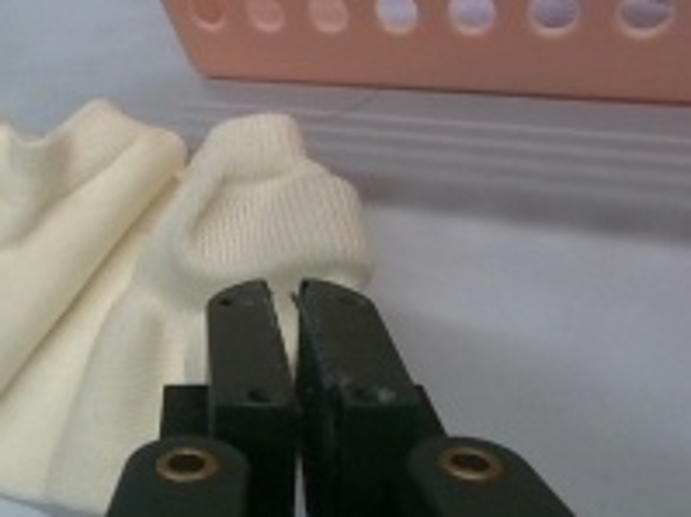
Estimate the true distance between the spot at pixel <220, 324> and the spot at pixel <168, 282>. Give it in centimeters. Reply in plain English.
It's about 2.6 centimetres.

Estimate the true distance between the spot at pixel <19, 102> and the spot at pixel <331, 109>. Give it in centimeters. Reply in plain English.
It's about 9.5 centimetres.

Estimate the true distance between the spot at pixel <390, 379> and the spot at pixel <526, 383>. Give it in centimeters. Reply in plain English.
It's about 5.9 centimetres.

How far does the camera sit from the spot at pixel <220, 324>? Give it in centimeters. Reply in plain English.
That's 8.7 centimetres.

